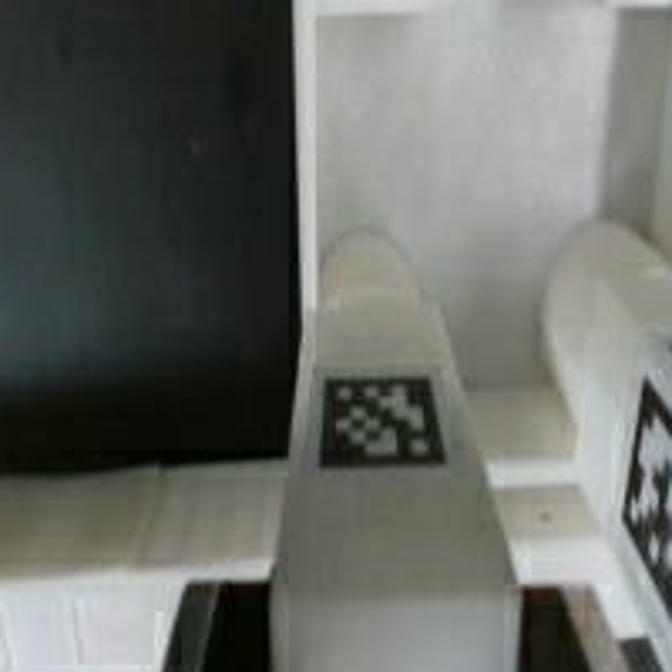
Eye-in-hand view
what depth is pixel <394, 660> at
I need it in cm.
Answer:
6.5 centimetres.
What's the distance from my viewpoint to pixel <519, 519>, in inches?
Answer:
5.9 inches.
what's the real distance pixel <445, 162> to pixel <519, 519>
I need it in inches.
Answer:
2.4 inches.
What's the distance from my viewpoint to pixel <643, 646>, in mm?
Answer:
178 millimetres.
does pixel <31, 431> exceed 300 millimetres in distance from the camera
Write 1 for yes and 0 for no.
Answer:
0
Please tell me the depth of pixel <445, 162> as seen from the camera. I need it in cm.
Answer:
14.7 centimetres.
